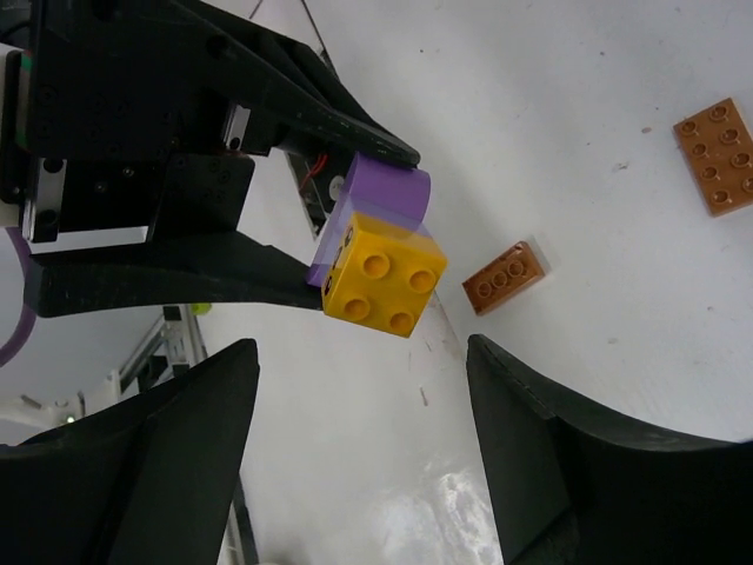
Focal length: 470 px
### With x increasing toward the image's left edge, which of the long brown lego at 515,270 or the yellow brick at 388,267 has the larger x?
the yellow brick

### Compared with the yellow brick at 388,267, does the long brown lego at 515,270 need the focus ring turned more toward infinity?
yes

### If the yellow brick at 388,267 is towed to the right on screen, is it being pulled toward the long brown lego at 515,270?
yes

